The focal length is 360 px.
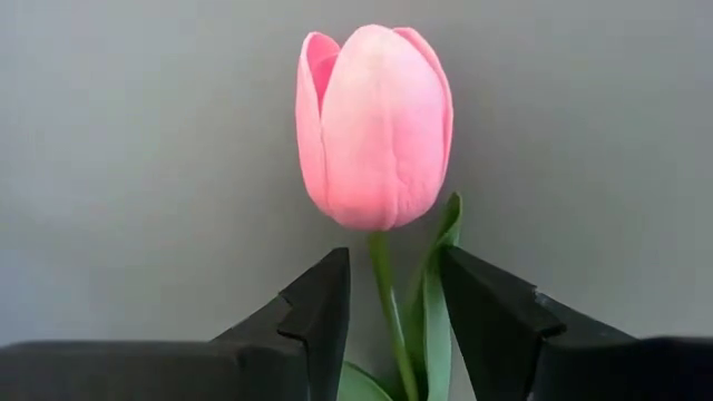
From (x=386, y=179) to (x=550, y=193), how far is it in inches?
2.04

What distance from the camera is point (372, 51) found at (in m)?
0.074

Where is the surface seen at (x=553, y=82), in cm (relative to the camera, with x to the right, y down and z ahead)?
(5.0, -3.1, 9.2)

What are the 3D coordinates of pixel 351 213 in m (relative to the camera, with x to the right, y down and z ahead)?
(-0.002, 0.002, 0.081)

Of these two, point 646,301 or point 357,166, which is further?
point 646,301

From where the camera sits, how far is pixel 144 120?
10.4cm

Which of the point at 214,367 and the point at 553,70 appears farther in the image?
the point at 553,70

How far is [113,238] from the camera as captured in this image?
0.115 m

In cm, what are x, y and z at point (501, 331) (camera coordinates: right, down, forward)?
(2.7, 2.4, 6.8)

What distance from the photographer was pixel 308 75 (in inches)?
3.08

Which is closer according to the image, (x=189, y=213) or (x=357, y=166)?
(x=357, y=166)

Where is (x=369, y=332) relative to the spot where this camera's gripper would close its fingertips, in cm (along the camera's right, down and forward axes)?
(-0.7, 2.2, 0.6)

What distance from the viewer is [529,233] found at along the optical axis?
0.339 feet

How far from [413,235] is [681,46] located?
0.082 meters

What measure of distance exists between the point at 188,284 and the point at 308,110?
0.076 metres

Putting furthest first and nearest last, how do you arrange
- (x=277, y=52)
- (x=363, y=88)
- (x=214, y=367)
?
(x=277, y=52)
(x=363, y=88)
(x=214, y=367)

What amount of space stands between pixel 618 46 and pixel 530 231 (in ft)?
0.169

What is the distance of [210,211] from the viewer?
11.0 centimetres

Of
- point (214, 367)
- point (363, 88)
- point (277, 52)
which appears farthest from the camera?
point (277, 52)

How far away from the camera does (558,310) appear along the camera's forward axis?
66 millimetres

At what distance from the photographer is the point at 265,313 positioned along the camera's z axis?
0.218 ft

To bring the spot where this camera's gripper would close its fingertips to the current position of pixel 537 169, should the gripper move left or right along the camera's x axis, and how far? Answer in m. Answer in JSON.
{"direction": "right", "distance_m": 0.039}

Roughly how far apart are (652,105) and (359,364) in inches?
4.50

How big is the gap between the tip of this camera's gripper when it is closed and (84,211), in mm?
99

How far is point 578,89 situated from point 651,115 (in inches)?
0.78

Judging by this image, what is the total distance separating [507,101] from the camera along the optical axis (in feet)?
0.310

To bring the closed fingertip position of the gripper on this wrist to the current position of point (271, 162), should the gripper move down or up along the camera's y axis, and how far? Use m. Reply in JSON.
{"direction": "up", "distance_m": 0.031}
